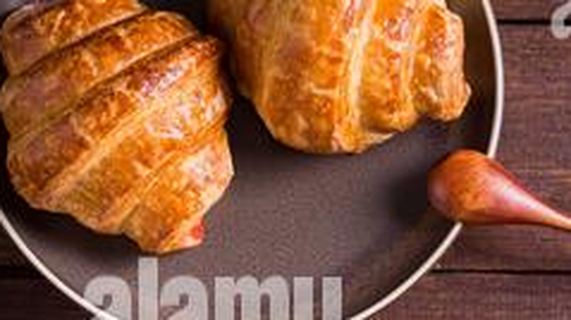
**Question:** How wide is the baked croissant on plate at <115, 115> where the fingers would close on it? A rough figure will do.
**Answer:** 4 inches

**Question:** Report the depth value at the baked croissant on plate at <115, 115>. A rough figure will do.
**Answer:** 31 inches

